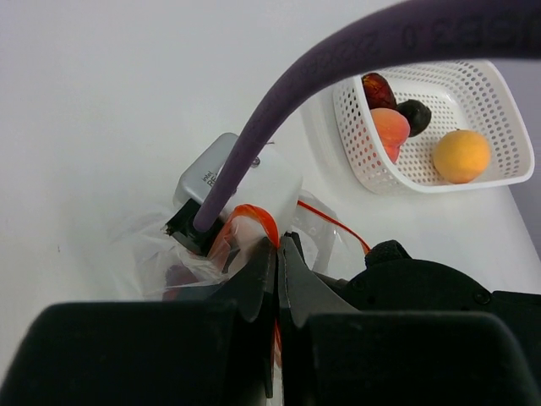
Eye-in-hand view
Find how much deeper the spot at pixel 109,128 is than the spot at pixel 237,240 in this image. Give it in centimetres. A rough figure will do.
22cm.
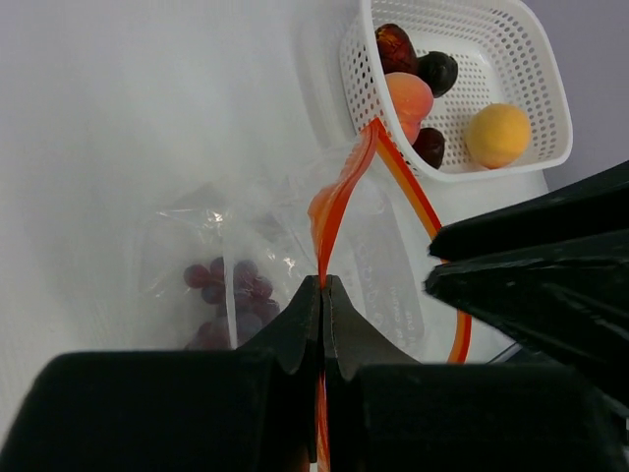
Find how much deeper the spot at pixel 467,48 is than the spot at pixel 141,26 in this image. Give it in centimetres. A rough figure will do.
23cm.
